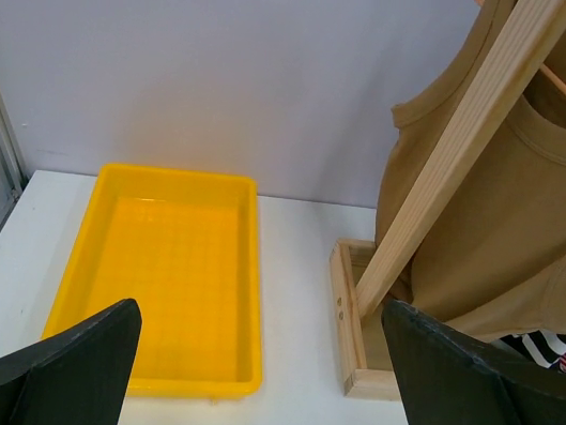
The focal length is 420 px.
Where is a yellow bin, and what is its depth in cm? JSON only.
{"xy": [167, 240], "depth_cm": 65.3}
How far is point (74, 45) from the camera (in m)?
0.554
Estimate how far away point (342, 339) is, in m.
0.563
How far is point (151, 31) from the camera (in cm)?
54.2
